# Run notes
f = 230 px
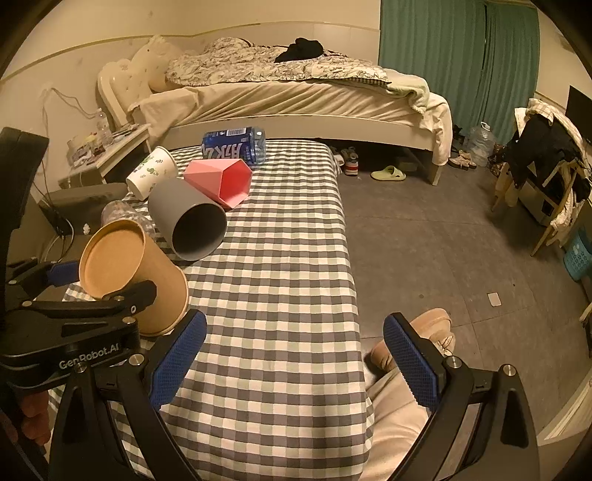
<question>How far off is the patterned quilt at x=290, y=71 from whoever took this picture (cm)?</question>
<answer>94.0 centimeters</answer>
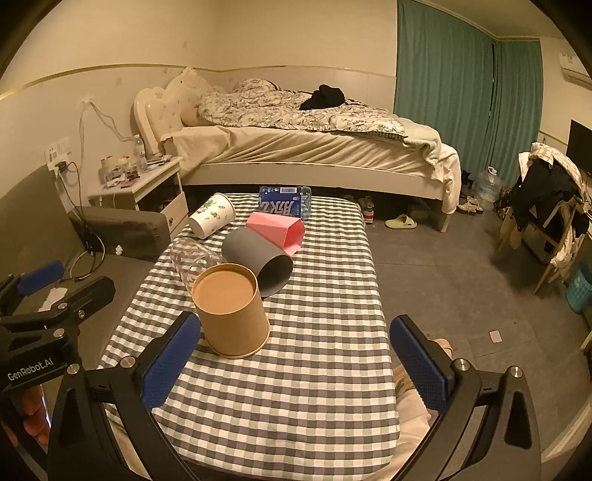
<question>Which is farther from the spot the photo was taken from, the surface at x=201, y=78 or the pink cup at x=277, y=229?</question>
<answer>the surface at x=201, y=78</answer>
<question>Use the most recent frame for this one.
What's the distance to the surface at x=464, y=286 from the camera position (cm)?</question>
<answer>101.0 centimeters</answer>
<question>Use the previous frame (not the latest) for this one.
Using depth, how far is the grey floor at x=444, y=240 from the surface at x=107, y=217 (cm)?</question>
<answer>125.6 centimeters</answer>
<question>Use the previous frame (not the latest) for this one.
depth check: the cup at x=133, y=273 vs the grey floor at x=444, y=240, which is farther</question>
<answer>the grey floor</answer>
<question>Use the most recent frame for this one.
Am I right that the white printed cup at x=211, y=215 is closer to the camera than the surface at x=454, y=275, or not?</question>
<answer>yes</answer>
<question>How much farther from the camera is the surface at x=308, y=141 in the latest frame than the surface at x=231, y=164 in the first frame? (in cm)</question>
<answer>90.4 centimeters</answer>
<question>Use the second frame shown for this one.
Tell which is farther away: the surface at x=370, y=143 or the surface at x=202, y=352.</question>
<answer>the surface at x=370, y=143</answer>
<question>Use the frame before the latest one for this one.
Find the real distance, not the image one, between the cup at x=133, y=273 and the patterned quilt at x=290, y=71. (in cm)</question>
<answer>125.4 centimeters</answer>
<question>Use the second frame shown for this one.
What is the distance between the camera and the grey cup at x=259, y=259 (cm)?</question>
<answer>30.0 centimeters</answer>
